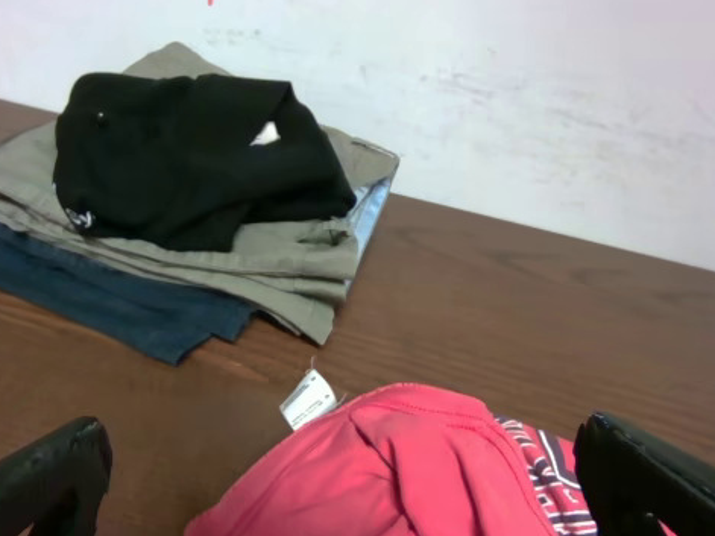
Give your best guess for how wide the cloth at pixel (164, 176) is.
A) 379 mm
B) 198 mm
B) 198 mm
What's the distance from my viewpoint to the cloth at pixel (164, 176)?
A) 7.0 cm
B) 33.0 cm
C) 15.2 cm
B) 33.0 cm
